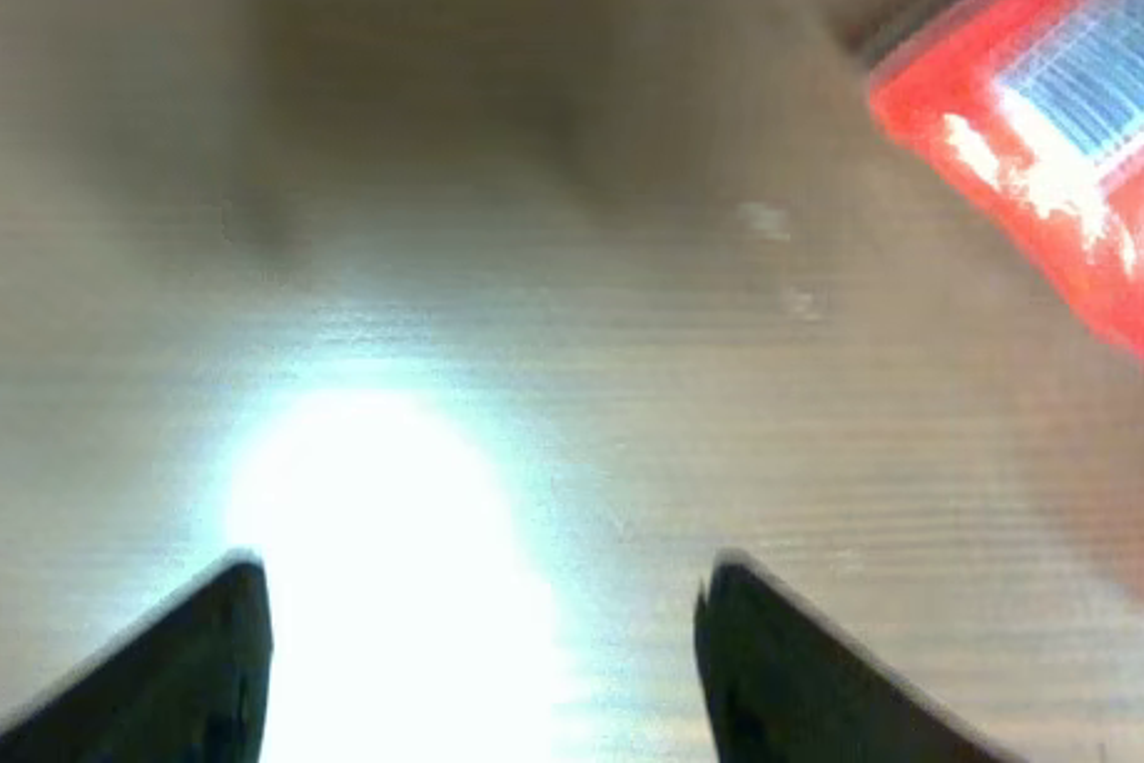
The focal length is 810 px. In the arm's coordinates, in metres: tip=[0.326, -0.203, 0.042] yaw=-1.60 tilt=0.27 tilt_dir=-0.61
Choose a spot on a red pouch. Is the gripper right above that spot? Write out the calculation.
Red pouch: pixel (1077, 91)
Spot straight below the gripper: (429, 437)
Gap right in the image ≈ 0.113 m
Gap up in the image ≈ 0.062 m
Image right, in the arm's axes = (cos(yaw), sin(yaw)) = (cos(-1.60), sin(-1.60)) = (-0.029, -1.000)
Image up, in the arm's axes = (-sin(yaw), cos(yaw)) = (1.000, -0.029)
Move = gap right × image right + gap up × image up = 0.113 × (-0.029, -1.000) + 0.062 × (1.000, -0.029) = (0.059, -0.115) m
Goal = tip + move = (0.326, -0.203) + (0.059, -0.115) = (0.385, -0.318) m
Length of the move = √(0.059² + (-0.115)²) = 0.129 m
Lined up (within 0.02 m)? 0.129 ≥ 0.02, so no
